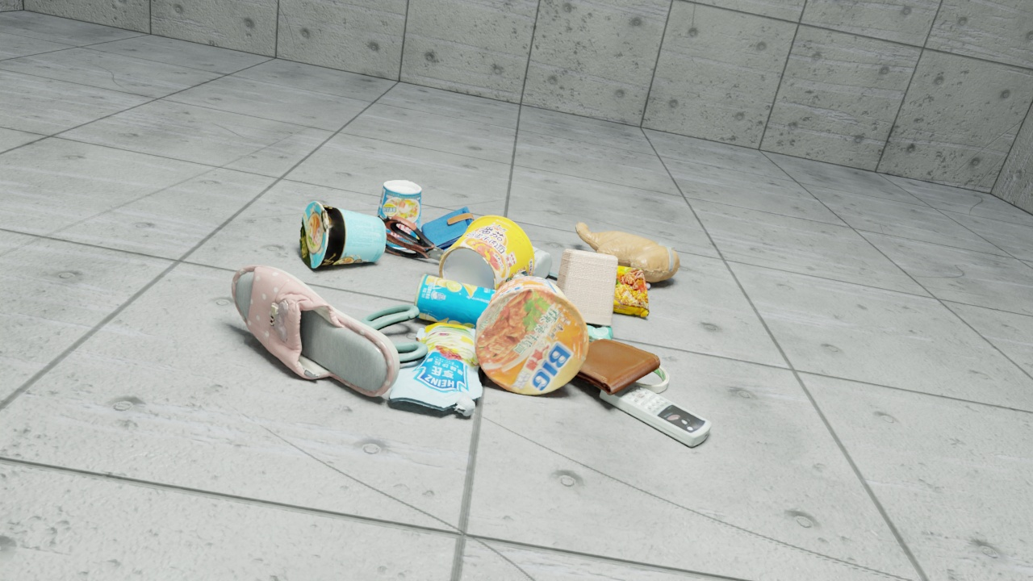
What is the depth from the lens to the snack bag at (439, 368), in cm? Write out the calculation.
Edges: (440, 321), (440, 411)
True span across the line of sight ≈ 11.9 cm
Span in the image = 411 − 321 = 90 px
Focal length ≈ 740 px
Distance from the camera = focal length × true span / span in the image = 740 × 11.9 / 90 = 97.8 cm
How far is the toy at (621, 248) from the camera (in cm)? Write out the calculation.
Edges: (575, 228), (678, 270)
True span across the line of sight ≈ 22.2 cm
Span in the image = √((678 − 575)² + (270 − 228)²) = 111 px
Distance from the camera = focal length × true span / span in the image = 740 × 22.2 / 111 = 148.0 cm
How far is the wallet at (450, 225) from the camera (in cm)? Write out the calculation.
Edges: (425, 236), (473, 215)
True span across the line of sight ≈ 10.0 cm
Span in the image = √((473 − 425)² + (236 − 215)²) = 52 px
Distance from the camera = focal length × true span / span in the image = 740 × 10.0 / 52 = 142.3 cm
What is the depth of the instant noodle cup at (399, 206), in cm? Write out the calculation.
Edges: (412, 181), (413, 226)
True span across the line of sight ≈ 8.5 cm
Span in the image = √((413 − 412)² + (226 − 181)²) = 45 px
Distance from the camera = focal length × true span / span in the image = 740 × 8.5 / 45 = 139.8 cm
